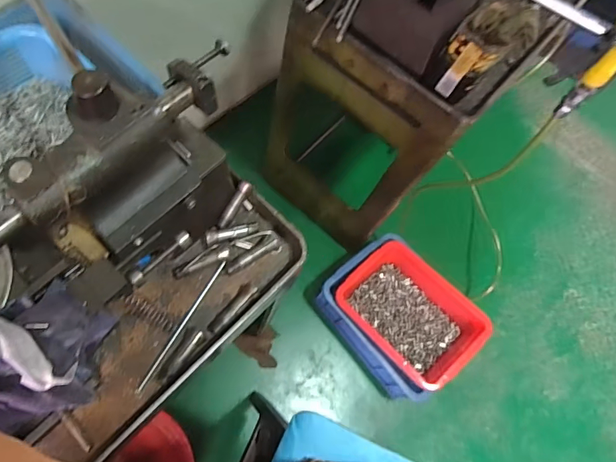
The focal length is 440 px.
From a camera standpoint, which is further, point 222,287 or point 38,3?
point 222,287

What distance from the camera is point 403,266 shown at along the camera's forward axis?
1.239 meters

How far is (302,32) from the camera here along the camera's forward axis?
0.792m

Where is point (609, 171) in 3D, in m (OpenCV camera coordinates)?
(0.977, -0.205, 1.637)

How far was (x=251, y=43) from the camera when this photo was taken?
3.958ft

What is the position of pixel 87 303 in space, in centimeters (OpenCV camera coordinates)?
(-18.3, 6.0, 33.7)

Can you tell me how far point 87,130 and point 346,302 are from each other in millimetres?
895

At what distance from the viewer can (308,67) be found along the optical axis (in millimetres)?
844

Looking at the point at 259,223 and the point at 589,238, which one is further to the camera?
the point at 589,238

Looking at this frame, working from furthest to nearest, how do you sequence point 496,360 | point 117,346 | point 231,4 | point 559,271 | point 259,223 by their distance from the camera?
point 559,271 → point 496,360 → point 231,4 → point 259,223 → point 117,346

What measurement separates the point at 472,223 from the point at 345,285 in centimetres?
52.5

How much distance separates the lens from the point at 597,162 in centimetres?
163.9

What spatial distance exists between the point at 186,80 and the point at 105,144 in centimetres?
10.3

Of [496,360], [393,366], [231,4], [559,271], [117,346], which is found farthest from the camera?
[559,271]

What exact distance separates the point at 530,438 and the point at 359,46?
1.125m

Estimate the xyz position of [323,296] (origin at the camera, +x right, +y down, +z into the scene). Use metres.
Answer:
(0.029, 0.171, 1.191)

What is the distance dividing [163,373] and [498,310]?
110.9cm

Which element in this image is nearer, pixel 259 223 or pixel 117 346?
pixel 117 346

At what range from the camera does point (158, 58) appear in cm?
90.5

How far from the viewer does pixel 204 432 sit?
1071 mm

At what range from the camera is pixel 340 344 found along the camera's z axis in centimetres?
127.0

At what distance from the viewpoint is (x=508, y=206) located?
1.488 meters

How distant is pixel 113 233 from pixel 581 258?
4.893ft
